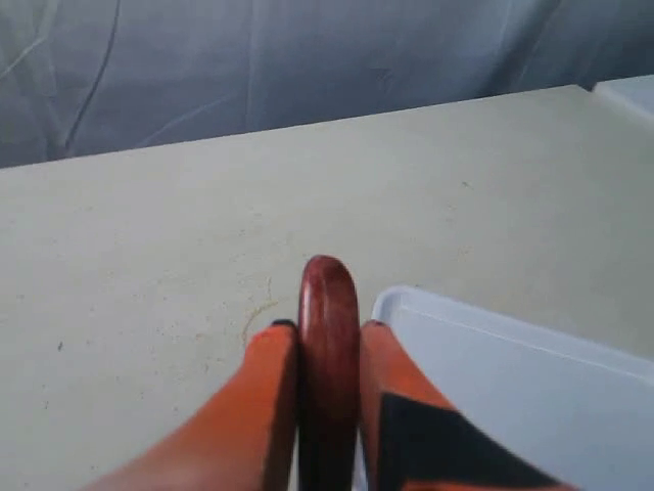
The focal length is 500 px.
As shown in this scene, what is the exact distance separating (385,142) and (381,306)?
0.981ft

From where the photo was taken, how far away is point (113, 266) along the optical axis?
43.5 centimetres

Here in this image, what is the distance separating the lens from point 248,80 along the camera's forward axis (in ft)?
2.337

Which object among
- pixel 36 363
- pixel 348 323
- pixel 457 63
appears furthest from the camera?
pixel 457 63

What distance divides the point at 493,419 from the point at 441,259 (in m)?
0.171

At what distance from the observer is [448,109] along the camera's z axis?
772 mm

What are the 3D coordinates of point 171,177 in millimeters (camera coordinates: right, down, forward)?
(-166, -49, 543)

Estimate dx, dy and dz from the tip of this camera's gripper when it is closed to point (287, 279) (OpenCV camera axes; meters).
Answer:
(-0.036, 0.019, 0.334)

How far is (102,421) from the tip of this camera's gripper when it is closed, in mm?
277

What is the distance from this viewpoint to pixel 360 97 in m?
0.826

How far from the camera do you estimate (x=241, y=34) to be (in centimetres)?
66.4

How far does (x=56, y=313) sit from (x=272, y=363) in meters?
0.359

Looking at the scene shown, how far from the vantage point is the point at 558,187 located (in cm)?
64.4

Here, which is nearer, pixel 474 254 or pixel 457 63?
pixel 474 254

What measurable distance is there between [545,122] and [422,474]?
2.698 ft

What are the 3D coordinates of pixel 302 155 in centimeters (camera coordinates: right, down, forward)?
(-2.8, -8.2, 61.4)

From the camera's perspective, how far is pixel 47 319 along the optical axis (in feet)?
1.265

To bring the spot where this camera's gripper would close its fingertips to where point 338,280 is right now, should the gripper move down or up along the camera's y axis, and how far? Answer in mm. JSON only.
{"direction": "up", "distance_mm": 19}

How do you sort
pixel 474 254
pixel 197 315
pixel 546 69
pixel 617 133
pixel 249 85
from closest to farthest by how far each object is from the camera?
pixel 197 315 → pixel 474 254 → pixel 249 85 → pixel 617 133 → pixel 546 69

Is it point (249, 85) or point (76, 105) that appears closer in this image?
point (76, 105)

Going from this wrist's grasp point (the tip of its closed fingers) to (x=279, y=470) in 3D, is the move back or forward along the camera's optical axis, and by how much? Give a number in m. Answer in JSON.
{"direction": "back", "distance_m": 0.034}

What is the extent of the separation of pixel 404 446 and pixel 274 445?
0.064 ft

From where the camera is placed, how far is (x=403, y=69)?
32.59 inches

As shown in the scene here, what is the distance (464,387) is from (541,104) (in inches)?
23.84

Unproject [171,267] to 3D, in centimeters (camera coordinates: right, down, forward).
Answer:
(-13.6, 3.9, 44.4)

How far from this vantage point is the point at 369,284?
1.520ft

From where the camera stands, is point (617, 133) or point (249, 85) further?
point (617, 133)
